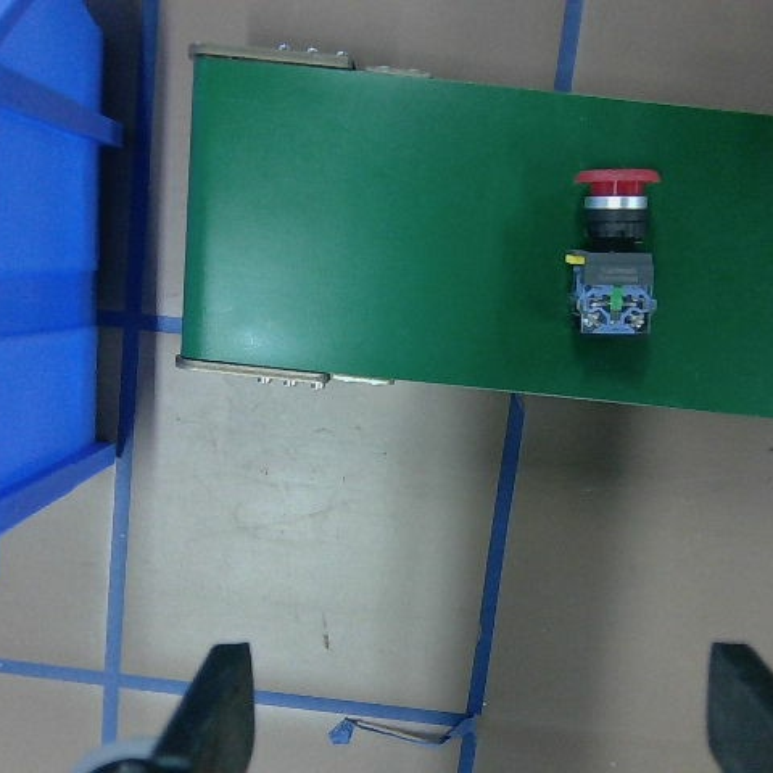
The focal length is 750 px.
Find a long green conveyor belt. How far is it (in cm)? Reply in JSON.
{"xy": [384, 221], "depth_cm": 37.8}
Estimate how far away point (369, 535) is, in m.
0.475
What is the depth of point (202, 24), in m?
0.427
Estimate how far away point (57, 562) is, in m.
0.480
